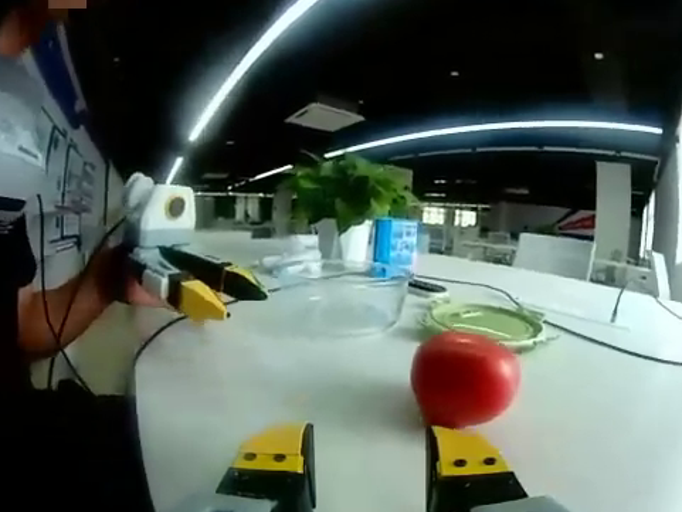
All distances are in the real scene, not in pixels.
Input: The point at (x=169, y=397) from the point at (x=414, y=414), distance?
Output: Around 17.4 cm
Input: The point at (x=522, y=446) from the point at (x=143, y=285), distance?
Output: Around 32.8 cm
Input: The point at (x=533, y=264) from the point at (x=492, y=141), distance?
Output: Around 401.8 cm
Input: How far from the camera would you say the point at (x=143, y=285) is?
Output: Around 24.1 cm
Input: Which sits further from the lens, the point at (x=492, y=141) or the point at (x=414, y=414)?
Output: The point at (x=492, y=141)
Input: Would you say the point at (x=169, y=397) sits under 9 cm away from the camera? Answer yes or no.
Output: No
